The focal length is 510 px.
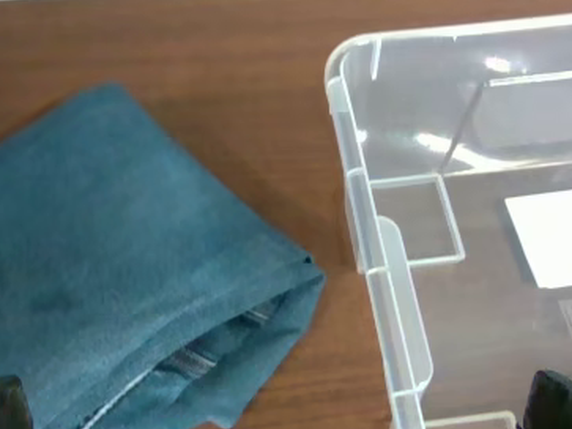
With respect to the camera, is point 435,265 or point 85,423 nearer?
point 85,423

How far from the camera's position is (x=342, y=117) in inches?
10.13

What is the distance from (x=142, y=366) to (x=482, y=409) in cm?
20.6

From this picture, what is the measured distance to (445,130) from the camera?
1.145 feet

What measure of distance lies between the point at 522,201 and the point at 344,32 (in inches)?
8.91

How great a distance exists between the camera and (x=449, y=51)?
28.7 cm

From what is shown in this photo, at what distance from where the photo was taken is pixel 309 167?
408 millimetres

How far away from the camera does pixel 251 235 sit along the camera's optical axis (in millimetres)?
323

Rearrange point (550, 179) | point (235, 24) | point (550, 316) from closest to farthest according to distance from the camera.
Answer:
point (550, 316)
point (550, 179)
point (235, 24)

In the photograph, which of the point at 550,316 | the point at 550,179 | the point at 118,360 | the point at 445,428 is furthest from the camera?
the point at 550,179

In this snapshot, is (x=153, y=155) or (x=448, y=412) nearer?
(x=448, y=412)

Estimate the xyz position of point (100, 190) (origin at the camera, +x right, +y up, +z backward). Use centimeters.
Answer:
(-12.3, 1.6, -33.6)

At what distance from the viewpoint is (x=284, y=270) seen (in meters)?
0.312

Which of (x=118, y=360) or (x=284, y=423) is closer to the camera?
(x=118, y=360)

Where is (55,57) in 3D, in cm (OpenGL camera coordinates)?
(-21.8, 14.9, -48.3)

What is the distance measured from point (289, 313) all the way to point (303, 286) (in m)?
0.020

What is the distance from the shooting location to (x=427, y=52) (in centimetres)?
28.6

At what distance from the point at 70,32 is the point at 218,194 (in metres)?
0.279

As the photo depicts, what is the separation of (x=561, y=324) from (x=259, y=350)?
0.200 metres

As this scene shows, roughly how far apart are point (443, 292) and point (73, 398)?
240 mm

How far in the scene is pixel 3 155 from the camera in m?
0.355

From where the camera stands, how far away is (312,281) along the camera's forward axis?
1.061 feet

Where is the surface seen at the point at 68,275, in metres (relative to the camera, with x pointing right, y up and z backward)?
(-0.130, -0.036, -0.304)
